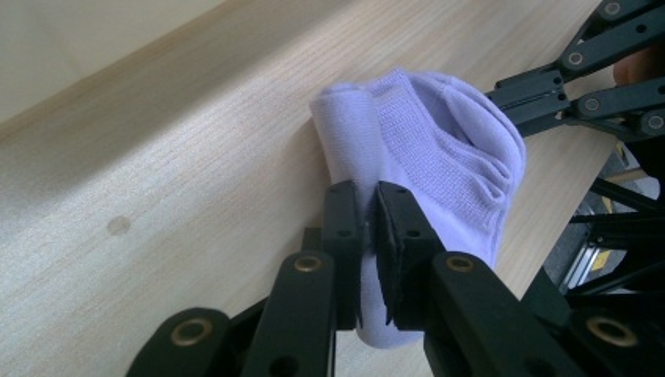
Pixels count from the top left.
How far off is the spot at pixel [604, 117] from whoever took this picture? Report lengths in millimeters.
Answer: Approximately 137 millimetres.
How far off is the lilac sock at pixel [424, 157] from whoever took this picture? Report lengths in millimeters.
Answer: Approximately 107 millimetres.
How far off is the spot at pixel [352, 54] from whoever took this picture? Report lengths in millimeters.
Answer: Approximately 151 millimetres.
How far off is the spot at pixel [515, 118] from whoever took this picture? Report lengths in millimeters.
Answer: Approximately 143 millimetres.
